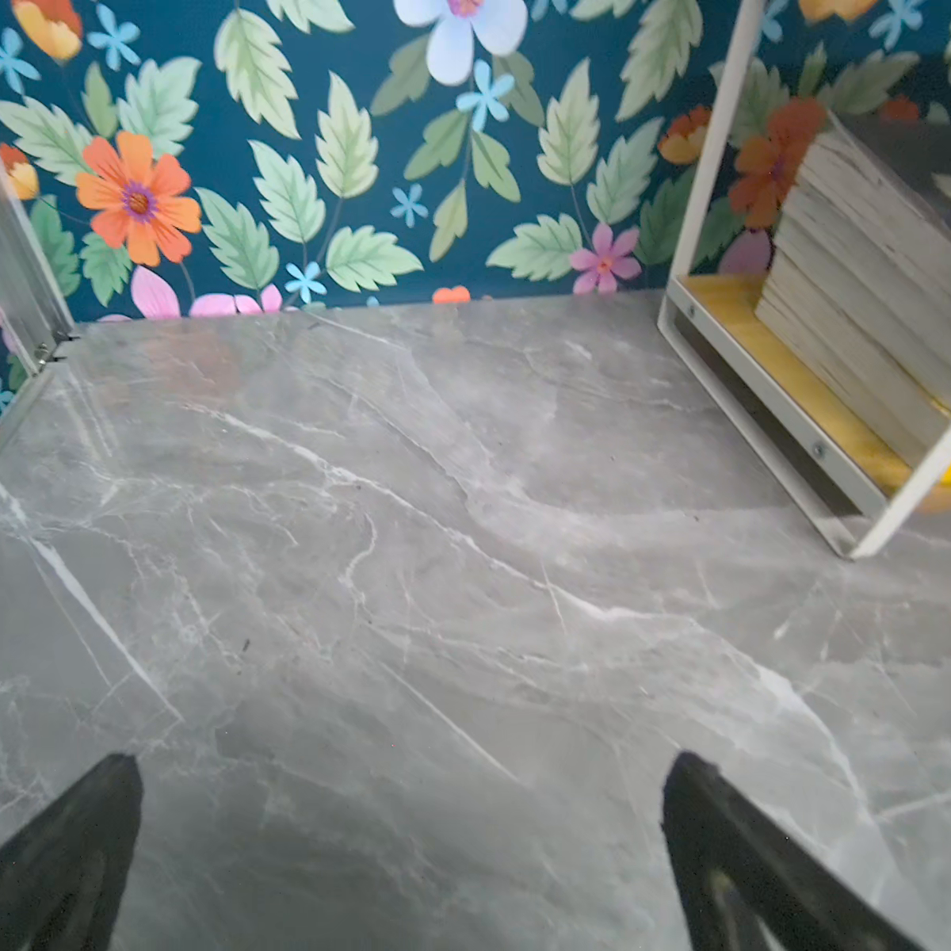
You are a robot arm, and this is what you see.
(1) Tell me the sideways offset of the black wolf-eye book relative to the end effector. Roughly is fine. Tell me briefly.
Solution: For the black wolf-eye book: 216 millimetres right.
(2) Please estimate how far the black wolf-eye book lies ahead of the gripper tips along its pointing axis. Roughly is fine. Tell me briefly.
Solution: Roughly 168 millimetres ahead of the tips.
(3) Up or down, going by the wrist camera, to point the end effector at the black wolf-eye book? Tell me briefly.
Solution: Needs to go up.
